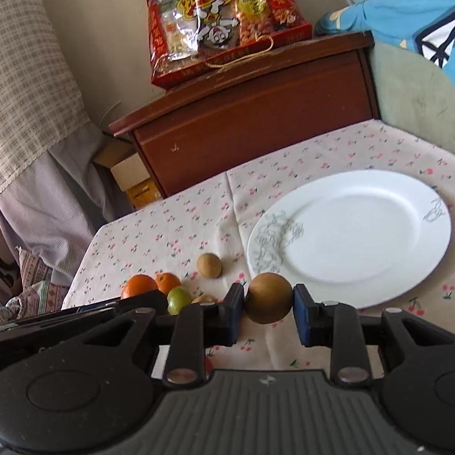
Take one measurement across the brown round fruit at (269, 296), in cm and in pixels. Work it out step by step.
Physical span ≈ 2.5 cm
Edge pixels: (261, 323), (277, 274)
Span in the image = √((277 − 261)² + (323 − 274)²) = 52 px
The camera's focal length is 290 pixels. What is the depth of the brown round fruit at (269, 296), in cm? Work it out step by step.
Distance = focal length × physical span / span in the image = 290 × 2.5 / 52 = 13.9 cm
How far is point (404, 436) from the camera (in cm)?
3.6
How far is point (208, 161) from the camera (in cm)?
52.3
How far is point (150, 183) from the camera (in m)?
0.68
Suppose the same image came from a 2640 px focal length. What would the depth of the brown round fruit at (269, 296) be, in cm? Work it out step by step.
Distance = focal length × physical span / span in the image = 2640 × 2.5 / 52 = 126.9 cm
